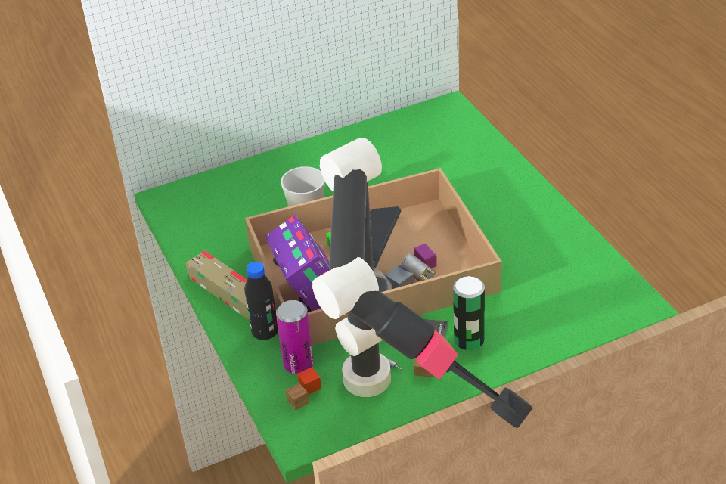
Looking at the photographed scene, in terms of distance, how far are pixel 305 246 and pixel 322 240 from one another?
0.773 feet

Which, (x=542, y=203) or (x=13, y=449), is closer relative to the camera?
(x=542, y=203)

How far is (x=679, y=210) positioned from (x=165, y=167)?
1.880 meters

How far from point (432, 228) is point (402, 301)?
0.257m

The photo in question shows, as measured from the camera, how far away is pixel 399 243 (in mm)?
2381

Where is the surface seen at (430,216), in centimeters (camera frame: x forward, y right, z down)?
(243.6, 13.4, -5.0)

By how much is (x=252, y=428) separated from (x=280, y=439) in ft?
3.782

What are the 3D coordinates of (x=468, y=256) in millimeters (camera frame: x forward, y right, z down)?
(2340, 200, 28)

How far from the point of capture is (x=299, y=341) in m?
2.083

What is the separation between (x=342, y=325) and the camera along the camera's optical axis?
2.013m

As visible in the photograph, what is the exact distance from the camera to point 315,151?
2627mm

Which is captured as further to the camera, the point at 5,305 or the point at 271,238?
the point at 5,305

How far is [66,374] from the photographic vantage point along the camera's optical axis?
1.661 m

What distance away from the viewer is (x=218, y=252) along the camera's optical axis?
7.856 ft

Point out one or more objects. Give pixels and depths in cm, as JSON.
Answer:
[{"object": "cup", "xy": [302, 185], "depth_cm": 246.9}, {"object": "can", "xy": [469, 313], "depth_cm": 209.3}]

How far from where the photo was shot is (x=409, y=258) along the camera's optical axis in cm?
225.4

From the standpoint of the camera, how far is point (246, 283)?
84.31 inches

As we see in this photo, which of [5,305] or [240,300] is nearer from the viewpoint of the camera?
[240,300]
